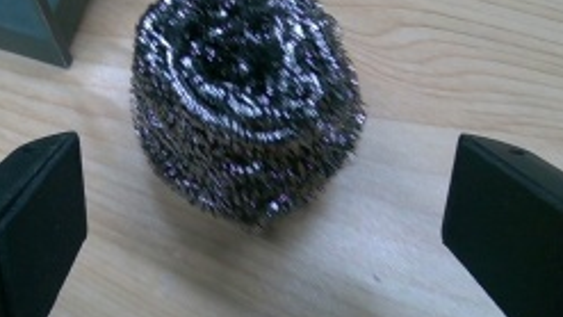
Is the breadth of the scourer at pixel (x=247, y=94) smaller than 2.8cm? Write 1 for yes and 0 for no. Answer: 0
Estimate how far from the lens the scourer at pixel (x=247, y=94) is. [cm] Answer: I'd say 10.4cm.
